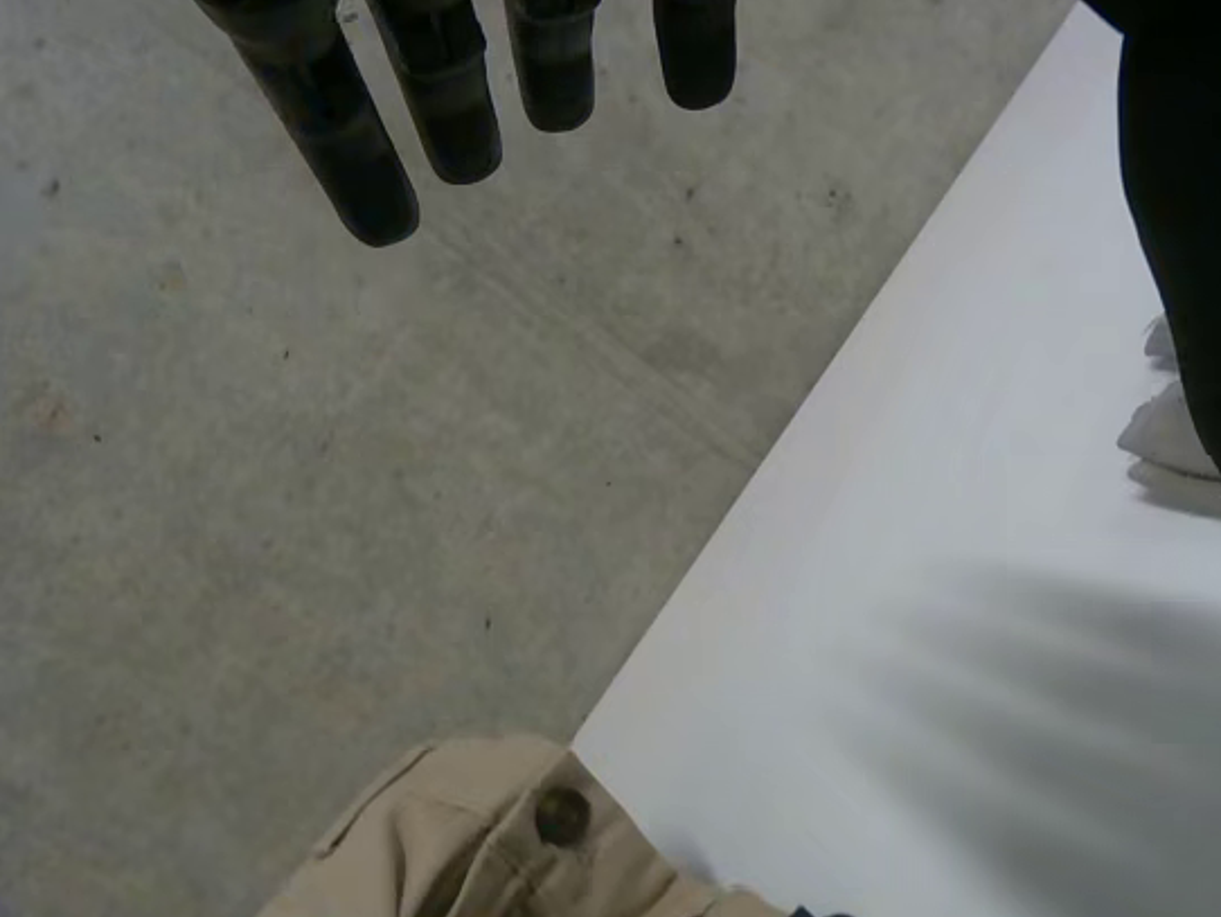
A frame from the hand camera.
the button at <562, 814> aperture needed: 19 millimetres
